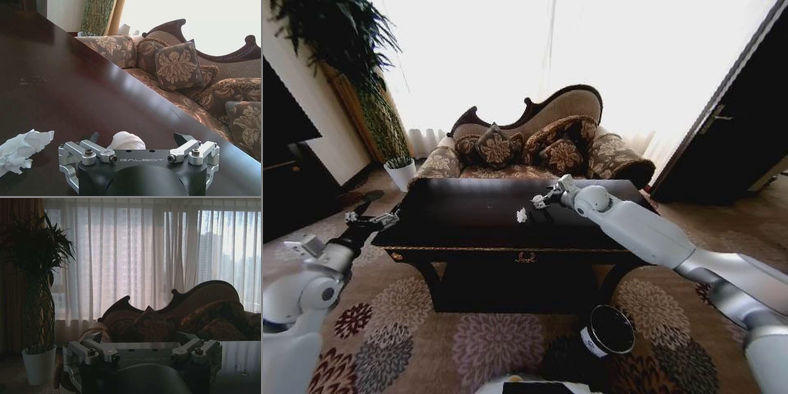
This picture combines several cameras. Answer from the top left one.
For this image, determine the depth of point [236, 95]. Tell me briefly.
Looks like 1101 mm.

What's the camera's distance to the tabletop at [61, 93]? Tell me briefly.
The tabletop at [61, 93] sits about 295 mm away.

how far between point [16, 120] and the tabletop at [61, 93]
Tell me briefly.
I get 89 mm.

